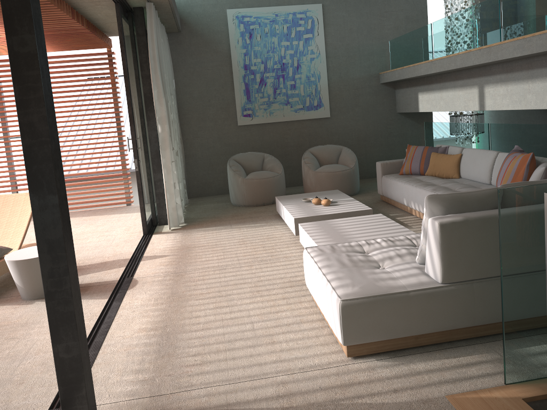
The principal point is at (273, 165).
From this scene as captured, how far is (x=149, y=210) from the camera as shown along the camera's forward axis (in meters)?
6.62

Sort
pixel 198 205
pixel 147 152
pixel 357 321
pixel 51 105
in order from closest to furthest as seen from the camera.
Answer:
pixel 51 105
pixel 357 321
pixel 147 152
pixel 198 205

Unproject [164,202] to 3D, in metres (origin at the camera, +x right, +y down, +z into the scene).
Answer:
(-1.51, 0.51, 6.52)

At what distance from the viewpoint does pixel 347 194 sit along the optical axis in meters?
7.37

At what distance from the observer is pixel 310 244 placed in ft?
14.5

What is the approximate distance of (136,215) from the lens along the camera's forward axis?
24.7 ft

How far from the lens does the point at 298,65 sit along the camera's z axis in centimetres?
859

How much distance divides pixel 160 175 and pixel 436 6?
6171 mm

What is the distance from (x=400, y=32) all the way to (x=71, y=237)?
790 centimetres

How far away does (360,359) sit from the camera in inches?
105

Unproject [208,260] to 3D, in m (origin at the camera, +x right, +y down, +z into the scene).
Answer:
(-0.66, 0.96, 4.77)

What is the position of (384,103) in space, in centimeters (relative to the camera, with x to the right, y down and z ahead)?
(209, -117, 892)

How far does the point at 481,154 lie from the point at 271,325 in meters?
3.62

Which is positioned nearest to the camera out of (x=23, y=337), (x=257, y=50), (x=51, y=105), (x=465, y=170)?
(x=51, y=105)

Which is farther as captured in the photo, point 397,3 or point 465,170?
point 397,3

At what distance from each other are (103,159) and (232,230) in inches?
268

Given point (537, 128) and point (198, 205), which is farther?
point (198, 205)

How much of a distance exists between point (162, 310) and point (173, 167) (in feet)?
9.80

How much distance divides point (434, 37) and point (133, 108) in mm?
4485

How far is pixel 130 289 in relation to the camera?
4136 mm

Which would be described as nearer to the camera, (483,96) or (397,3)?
(483,96)

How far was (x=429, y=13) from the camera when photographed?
8.99 m

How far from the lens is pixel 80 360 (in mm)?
2203
